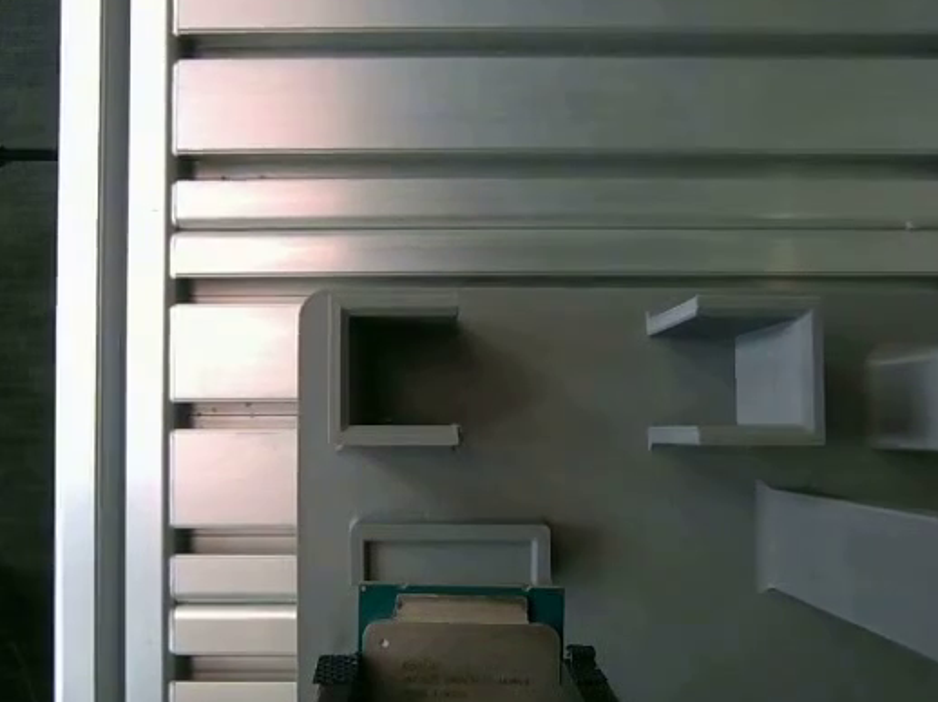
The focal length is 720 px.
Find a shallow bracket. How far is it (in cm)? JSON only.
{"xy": [775, 330], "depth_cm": 19.7}
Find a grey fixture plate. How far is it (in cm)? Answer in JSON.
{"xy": [555, 382], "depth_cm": 22.1}
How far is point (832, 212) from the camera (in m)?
0.230
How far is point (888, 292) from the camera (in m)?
0.224
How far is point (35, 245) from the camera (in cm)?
110.5
